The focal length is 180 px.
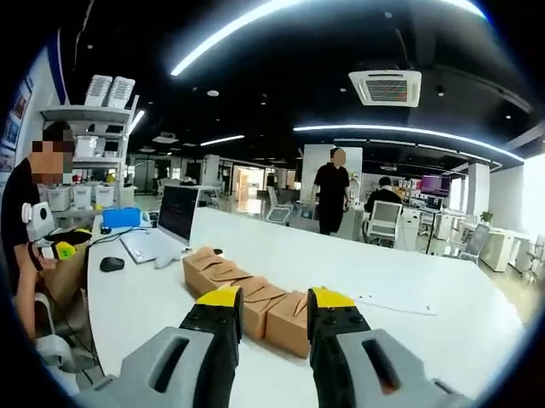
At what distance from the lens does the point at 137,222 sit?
0.85 meters

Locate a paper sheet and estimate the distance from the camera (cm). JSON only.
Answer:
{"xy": [392, 302], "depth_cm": 38.5}

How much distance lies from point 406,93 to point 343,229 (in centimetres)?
251.0

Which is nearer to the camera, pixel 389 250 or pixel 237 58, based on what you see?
pixel 389 250

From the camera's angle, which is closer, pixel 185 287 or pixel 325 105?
pixel 185 287

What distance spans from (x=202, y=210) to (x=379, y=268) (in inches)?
56.62

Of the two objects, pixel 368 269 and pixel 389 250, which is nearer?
pixel 368 269

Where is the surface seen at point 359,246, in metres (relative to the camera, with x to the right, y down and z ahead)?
(0.466, 0.243, 0.894)

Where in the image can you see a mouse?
[111,264]

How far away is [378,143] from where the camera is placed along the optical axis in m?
4.34

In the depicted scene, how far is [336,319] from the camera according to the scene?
7.6 cm

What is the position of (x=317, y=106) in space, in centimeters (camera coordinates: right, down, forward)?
(86.0, -201.6, 326.1)

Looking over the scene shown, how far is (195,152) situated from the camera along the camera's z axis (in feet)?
15.76

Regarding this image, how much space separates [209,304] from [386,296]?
1.842ft

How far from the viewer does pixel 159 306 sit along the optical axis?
306mm

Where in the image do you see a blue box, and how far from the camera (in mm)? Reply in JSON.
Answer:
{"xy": [123, 217], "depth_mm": 781}

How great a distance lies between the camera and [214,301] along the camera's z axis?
0.08 m

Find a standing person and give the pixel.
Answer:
(332, 200)

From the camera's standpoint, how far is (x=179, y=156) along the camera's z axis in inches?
189.28

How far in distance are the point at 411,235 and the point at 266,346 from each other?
10.810ft

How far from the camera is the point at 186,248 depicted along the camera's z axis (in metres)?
0.66
